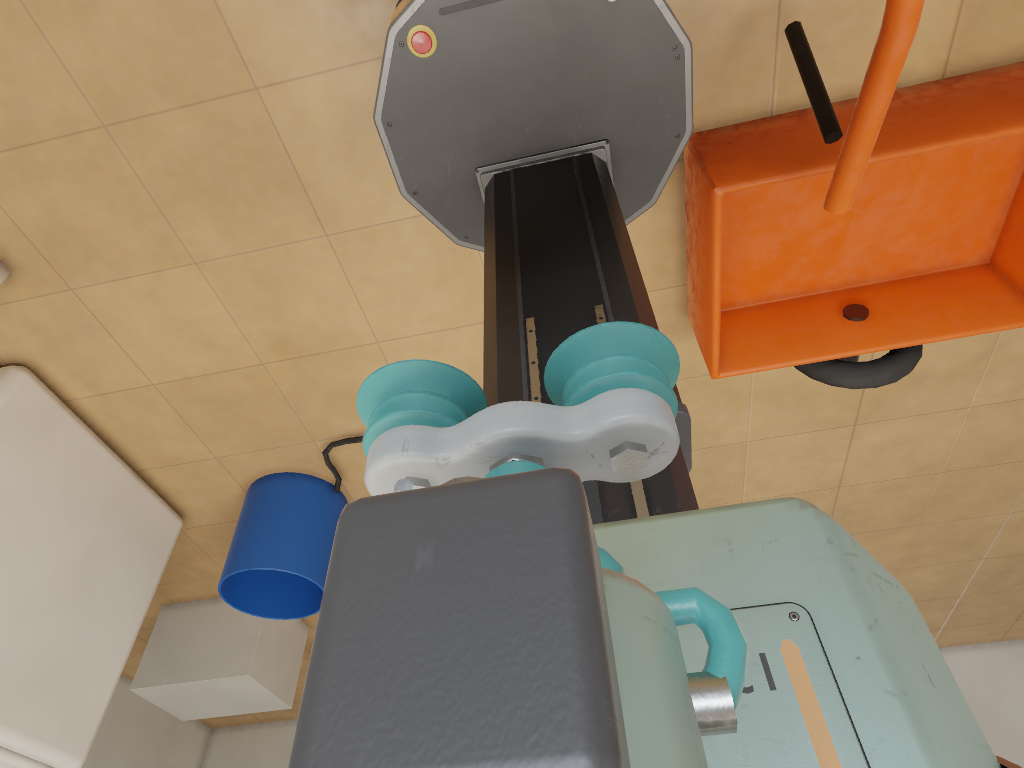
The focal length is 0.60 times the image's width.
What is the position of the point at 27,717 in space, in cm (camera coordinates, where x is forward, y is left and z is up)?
(158.6, 123.4, -85.0)

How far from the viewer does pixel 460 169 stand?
1.149 metres

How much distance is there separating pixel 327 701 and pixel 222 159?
1554 millimetres

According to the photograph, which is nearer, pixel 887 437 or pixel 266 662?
pixel 887 437

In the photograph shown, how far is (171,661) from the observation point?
8.382 feet

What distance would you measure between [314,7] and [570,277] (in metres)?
0.800

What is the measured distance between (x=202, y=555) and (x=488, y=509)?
280.2 cm

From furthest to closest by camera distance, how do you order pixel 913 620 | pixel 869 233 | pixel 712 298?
pixel 869 233
pixel 712 298
pixel 913 620

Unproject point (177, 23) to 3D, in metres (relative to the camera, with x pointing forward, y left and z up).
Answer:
(1.196, 0.643, 0.693)

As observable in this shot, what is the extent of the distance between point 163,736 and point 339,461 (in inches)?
101.12

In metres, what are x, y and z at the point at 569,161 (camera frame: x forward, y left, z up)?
(1.107, -0.102, 0.396)

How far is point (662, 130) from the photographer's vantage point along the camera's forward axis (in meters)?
1.110

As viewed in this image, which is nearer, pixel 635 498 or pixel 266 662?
pixel 635 498

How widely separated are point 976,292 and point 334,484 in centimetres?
198.2

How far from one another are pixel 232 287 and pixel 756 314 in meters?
1.374

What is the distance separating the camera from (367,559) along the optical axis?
2.85 inches

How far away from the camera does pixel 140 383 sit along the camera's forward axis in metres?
1.841

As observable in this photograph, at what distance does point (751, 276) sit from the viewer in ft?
5.279

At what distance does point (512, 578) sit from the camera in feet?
0.219

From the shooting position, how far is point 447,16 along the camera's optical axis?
3.203ft

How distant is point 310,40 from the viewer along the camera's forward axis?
48.15 inches

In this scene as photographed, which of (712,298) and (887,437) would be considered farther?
(887,437)

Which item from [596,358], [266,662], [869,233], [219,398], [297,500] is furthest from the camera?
[266,662]
